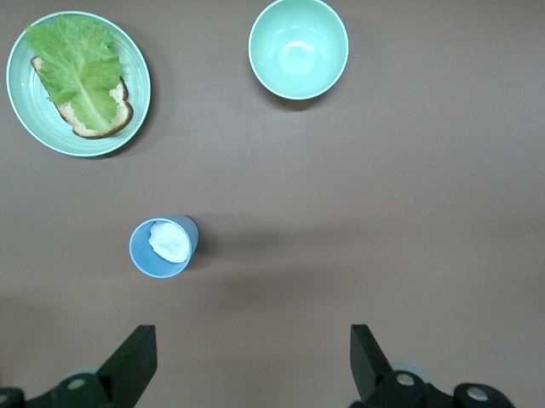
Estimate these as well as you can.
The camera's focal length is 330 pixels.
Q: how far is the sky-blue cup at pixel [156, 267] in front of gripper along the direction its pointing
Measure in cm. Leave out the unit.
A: 28.6
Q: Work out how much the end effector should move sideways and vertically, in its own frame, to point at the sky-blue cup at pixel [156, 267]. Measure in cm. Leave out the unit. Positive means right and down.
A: (-15.4, 4.5)
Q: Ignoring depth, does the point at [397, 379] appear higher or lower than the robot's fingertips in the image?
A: lower
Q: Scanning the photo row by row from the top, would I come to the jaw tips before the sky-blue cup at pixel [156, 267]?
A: no
